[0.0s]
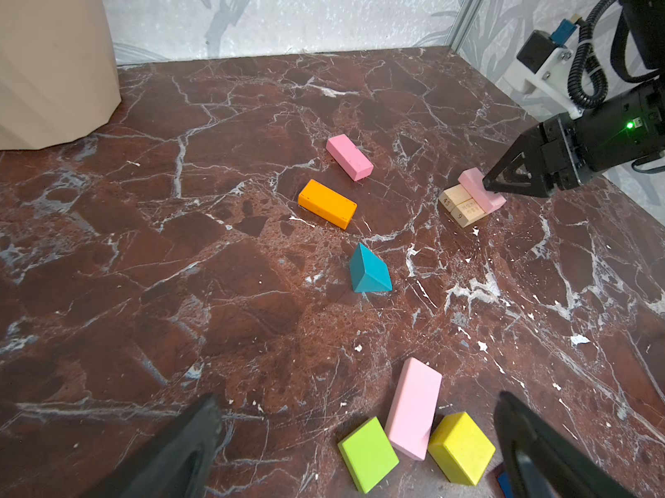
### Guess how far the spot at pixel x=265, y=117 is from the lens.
0.371 metres.

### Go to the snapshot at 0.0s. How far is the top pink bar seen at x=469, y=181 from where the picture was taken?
0.354 metres.

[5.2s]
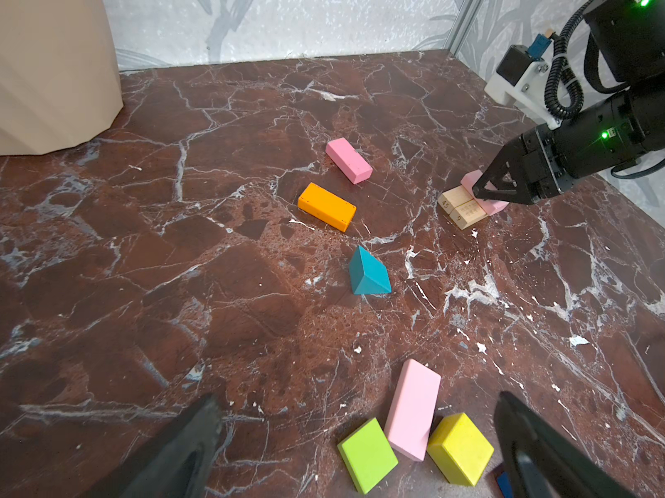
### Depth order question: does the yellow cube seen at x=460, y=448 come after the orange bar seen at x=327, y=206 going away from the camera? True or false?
False.

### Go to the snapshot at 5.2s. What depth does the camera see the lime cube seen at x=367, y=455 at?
0.190 metres.

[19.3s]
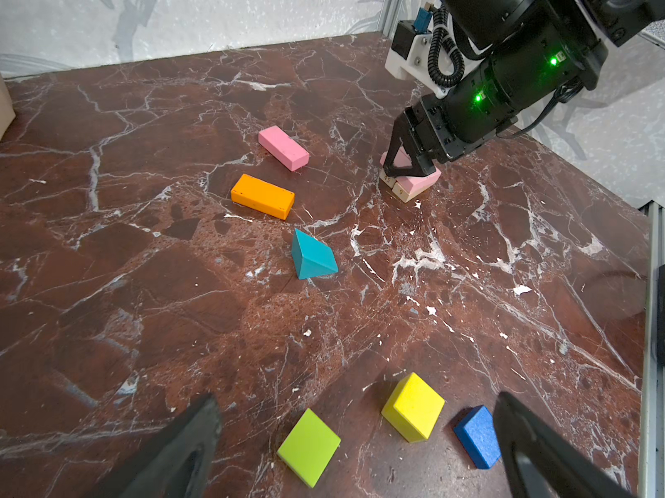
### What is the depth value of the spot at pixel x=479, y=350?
0.264 metres.

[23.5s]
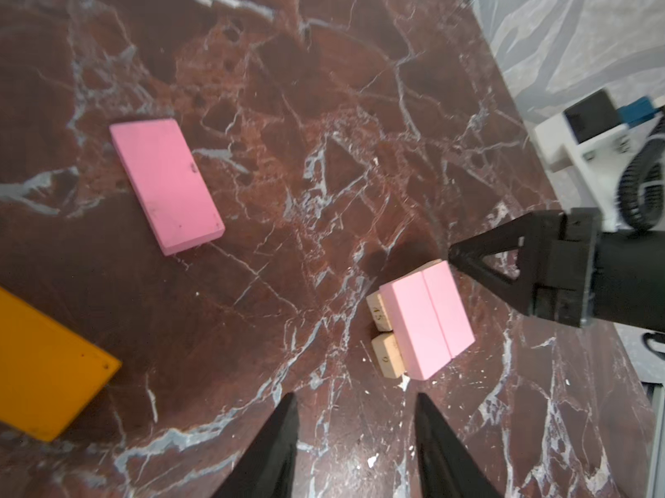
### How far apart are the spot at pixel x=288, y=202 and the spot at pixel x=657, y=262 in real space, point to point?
0.218 metres.

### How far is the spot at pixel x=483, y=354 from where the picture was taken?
0.243 metres.

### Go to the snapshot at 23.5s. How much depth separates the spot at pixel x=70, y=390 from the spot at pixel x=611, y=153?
0.061 metres.

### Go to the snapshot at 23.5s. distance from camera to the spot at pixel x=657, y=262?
0.138 metres.

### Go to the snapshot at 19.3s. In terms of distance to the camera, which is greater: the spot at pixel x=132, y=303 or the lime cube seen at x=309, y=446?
The spot at pixel x=132, y=303.

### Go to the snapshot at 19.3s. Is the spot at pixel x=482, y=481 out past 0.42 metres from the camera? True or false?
False.

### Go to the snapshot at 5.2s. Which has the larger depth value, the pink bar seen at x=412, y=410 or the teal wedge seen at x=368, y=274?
The teal wedge.

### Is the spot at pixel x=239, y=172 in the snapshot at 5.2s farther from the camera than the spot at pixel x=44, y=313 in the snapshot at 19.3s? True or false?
True.

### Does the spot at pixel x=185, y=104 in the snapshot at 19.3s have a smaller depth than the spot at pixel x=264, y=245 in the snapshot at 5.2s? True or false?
False.

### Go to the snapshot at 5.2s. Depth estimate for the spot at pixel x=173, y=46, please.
0.413 metres.

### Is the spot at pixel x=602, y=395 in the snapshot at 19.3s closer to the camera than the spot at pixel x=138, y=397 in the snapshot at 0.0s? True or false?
False.

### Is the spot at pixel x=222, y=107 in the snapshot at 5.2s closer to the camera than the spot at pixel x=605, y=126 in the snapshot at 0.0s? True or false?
False.

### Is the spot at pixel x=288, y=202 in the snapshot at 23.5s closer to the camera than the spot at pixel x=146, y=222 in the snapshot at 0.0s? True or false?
True.

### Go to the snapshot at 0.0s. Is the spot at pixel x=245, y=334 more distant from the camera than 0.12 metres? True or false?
True.

